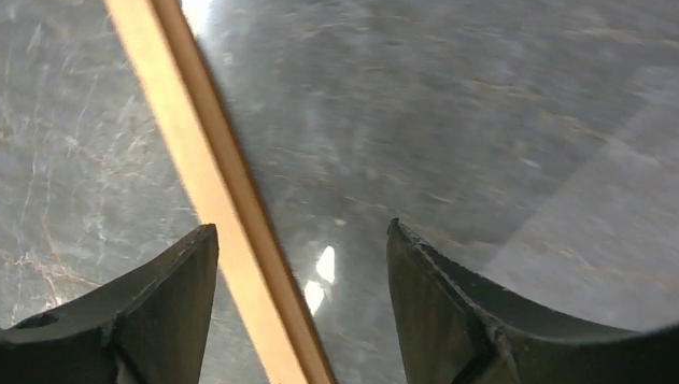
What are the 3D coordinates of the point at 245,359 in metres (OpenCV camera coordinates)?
(-0.043, 0.077, 0.211)

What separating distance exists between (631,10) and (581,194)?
0.224 feet

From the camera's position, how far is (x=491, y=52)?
17.5 cm

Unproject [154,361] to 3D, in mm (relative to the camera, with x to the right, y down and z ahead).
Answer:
(-34, 31, 84)

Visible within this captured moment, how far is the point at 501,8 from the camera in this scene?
17.2 cm

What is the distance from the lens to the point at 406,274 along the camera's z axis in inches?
4.75

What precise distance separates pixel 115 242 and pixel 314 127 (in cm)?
10.3

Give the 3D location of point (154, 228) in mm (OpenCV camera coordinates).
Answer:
(-81, 16, 198)

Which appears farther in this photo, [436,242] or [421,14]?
[436,242]

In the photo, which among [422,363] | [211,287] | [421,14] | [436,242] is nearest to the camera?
[422,363]

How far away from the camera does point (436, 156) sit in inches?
7.30

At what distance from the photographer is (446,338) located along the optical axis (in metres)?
0.088

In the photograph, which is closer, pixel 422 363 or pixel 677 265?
pixel 422 363

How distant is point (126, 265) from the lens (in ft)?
0.665

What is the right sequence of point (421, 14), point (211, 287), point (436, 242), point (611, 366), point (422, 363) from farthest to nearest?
1. point (436, 242)
2. point (421, 14)
3. point (211, 287)
4. point (422, 363)
5. point (611, 366)

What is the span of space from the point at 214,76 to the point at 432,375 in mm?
137

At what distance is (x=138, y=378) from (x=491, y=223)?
0.492 ft

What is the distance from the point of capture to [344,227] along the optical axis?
0.636 feet

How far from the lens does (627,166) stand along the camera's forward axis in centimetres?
18.4

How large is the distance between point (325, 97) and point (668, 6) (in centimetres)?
12.5

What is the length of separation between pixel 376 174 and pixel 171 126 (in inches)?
3.19

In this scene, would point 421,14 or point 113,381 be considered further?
point 421,14

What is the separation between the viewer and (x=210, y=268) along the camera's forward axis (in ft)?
0.430
